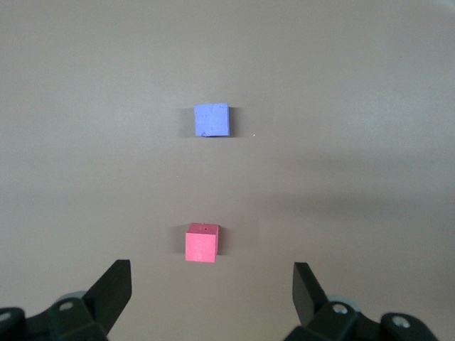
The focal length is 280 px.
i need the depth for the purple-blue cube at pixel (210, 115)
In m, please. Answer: about 0.509 m
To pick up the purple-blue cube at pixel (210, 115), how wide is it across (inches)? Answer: about 2.4 in
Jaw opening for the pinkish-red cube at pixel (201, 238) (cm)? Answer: about 6.2 cm
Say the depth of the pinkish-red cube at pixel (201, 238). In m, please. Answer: about 0.546 m
